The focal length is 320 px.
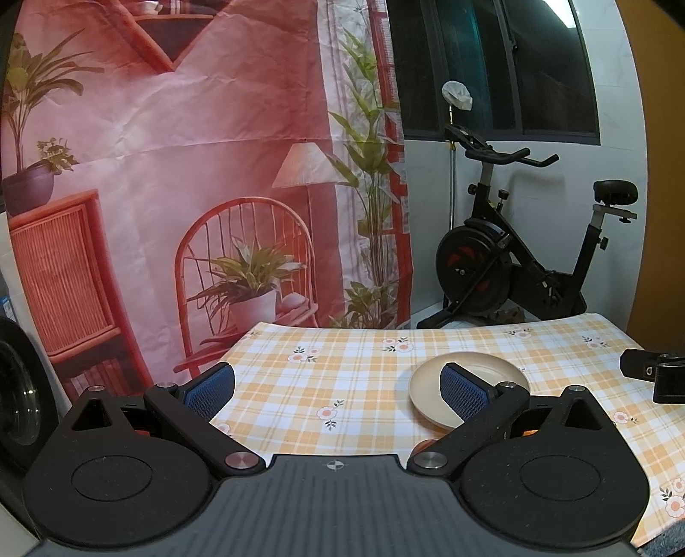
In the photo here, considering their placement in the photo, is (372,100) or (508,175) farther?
(508,175)

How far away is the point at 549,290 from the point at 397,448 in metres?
1.116

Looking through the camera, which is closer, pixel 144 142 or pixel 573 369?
pixel 573 369

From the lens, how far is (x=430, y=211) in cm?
172.8

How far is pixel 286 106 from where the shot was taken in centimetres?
74.2

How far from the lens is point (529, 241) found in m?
1.455

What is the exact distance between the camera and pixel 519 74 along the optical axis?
1.248m

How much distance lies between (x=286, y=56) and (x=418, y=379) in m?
0.850

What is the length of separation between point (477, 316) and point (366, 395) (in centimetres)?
130.6

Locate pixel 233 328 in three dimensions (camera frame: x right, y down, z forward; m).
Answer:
(-0.254, 0.097, 0.775)

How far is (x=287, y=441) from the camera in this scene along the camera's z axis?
1.360 feet

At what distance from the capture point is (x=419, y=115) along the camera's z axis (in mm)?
1707

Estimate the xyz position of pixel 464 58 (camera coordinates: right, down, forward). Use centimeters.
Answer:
(84.8, -151.2, 156.6)

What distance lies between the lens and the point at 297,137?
0.792 m

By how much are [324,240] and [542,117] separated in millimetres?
1406

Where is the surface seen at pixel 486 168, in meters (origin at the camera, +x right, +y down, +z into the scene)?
(0.703, -0.562, 1.291)

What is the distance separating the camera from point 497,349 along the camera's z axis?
56.8 centimetres

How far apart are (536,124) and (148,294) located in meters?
1.865

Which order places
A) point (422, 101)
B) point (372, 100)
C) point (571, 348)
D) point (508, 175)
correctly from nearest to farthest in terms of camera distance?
1. point (571, 348)
2. point (372, 100)
3. point (508, 175)
4. point (422, 101)

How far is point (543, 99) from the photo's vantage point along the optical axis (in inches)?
47.29

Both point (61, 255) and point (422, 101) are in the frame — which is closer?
point (61, 255)

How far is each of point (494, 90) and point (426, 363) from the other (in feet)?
5.994

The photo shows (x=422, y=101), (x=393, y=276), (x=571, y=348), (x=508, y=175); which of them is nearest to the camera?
(x=571, y=348)
